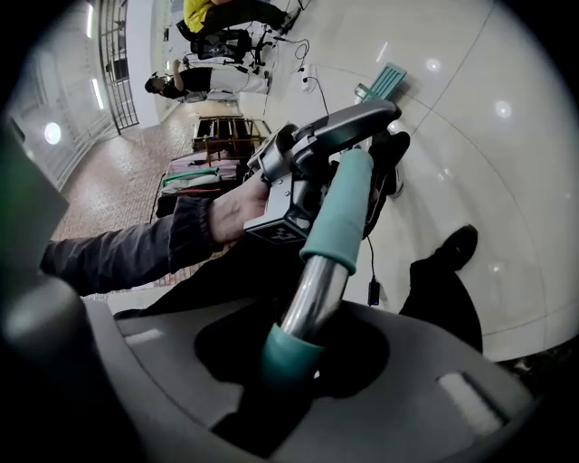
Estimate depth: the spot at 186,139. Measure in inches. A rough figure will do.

84 inches

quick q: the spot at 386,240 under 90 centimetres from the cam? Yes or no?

yes

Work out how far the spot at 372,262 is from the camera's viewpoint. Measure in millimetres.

601 millimetres

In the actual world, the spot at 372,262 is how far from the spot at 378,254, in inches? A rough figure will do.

2 inches

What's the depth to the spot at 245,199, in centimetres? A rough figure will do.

19 centimetres

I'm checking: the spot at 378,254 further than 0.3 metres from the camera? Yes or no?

yes

